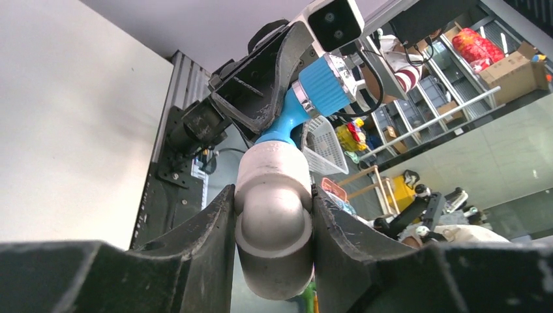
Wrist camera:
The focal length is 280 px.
- what depth is the spot at pixel x=237, y=21 at
Tell me briefly.
- 72.8 centimetres.
- what depth is the spot at pixel x=518, y=44 at
Tell me briefly.
- 361.0 centimetres.
- what depth is the spot at pixel x=184, y=47 at
Tell me briefly.
- 76.9 centimetres.
- what depth is the spot at pixel x=25, y=141 at
Tell me briefly.
- 39.6 centimetres.
- what depth is the spot at pixel x=488, y=35 at
Tell me briefly.
- 390.6 centimetres.
- what depth is the spot at pixel x=329, y=57 at
Tell me briefly.
- 17.9 centimetres.
